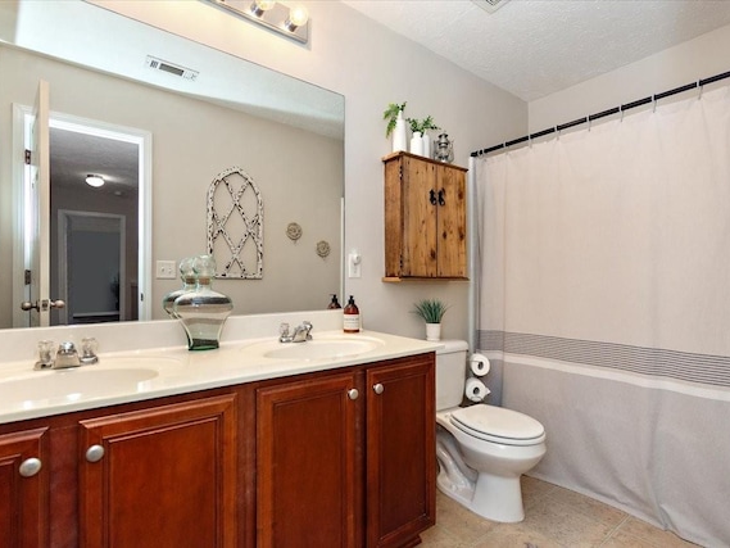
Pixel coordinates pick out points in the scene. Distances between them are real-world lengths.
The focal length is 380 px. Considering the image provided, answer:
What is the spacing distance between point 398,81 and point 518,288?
1.39m

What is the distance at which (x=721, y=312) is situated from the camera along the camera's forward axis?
1610mm

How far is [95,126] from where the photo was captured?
131 cm

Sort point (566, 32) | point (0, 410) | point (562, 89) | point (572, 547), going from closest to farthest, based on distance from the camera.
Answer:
point (0, 410)
point (572, 547)
point (566, 32)
point (562, 89)

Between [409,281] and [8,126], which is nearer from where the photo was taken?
[8,126]

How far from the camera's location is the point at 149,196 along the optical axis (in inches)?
55.3

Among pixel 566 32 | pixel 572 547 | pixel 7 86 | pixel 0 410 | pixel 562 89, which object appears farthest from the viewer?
pixel 562 89

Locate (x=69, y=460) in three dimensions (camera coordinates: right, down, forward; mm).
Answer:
(-639, 402, 796)

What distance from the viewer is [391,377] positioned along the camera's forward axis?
1.38 m

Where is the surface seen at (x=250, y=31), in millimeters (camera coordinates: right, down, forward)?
(-501, -1059, 1631)

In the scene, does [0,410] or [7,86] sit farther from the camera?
[7,86]

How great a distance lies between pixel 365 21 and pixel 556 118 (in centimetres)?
163

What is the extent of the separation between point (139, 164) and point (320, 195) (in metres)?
0.78

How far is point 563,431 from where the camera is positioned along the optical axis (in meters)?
2.09

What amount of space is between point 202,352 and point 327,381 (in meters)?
0.49

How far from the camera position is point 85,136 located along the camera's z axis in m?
1.29

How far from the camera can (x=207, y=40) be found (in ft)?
5.00

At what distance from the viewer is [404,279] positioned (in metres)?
2.00

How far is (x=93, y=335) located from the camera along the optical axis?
1.23m

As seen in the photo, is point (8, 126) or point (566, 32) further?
point (566, 32)

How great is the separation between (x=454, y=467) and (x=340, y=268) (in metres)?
1.19

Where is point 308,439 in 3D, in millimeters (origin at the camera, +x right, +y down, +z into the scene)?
(-176, 511, 1158)

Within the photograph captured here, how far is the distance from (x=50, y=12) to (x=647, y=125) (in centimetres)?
247
